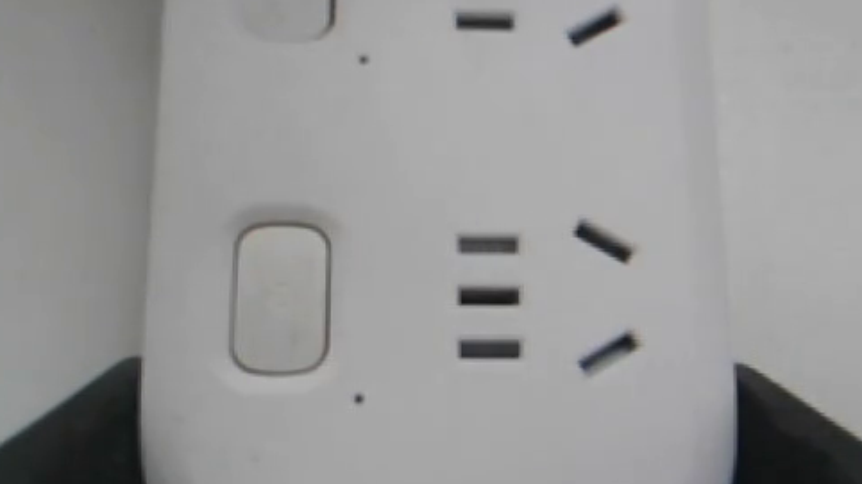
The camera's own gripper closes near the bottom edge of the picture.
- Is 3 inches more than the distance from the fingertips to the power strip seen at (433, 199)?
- Yes
